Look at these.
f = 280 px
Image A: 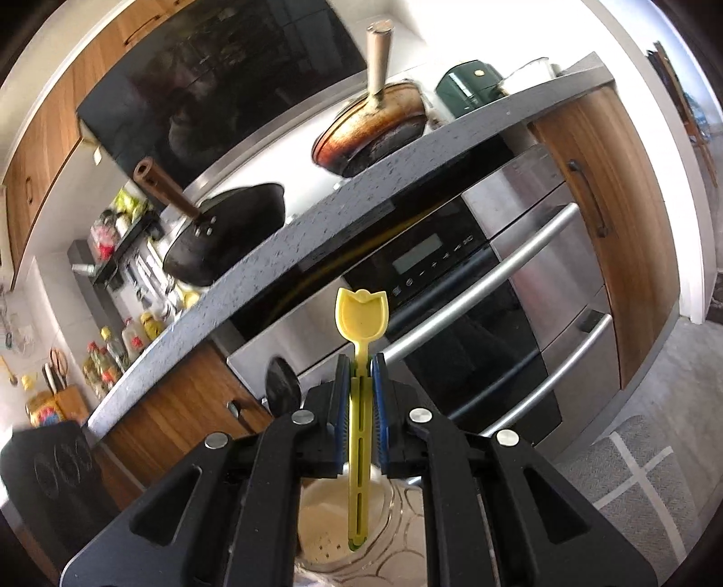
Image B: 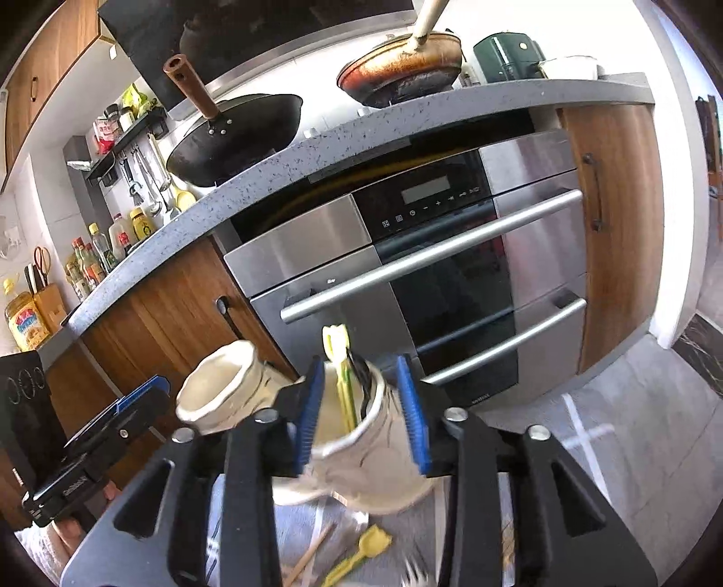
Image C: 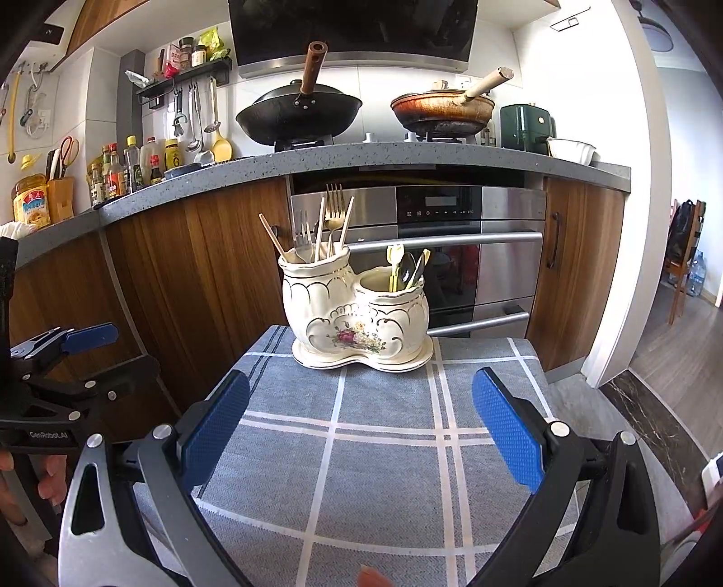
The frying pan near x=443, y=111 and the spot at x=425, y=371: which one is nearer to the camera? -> The spot at x=425, y=371.
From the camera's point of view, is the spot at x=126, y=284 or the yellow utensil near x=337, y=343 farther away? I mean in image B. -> The spot at x=126, y=284.
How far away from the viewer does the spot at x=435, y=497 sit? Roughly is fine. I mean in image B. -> 0.18 meters.
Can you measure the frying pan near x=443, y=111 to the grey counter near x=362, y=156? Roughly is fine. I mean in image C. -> 0.36 meters.
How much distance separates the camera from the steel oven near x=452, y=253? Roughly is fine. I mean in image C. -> 0.57 meters.
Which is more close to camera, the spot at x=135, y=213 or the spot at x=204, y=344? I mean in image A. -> The spot at x=204, y=344.
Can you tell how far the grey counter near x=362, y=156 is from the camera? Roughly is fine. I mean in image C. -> 0.44 meters.
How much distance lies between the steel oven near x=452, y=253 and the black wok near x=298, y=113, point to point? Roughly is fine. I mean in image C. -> 0.48 meters.
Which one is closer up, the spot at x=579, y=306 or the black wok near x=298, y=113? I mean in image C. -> The black wok near x=298, y=113.
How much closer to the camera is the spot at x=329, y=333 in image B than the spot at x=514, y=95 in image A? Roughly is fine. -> 0.09 meters.
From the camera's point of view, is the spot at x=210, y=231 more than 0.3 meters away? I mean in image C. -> Yes.
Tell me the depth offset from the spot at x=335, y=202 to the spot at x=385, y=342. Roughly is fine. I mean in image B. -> 0.10 meters.
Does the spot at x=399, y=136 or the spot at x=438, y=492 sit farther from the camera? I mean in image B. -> The spot at x=399, y=136.
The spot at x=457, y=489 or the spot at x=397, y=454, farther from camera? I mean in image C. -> The spot at x=397, y=454.
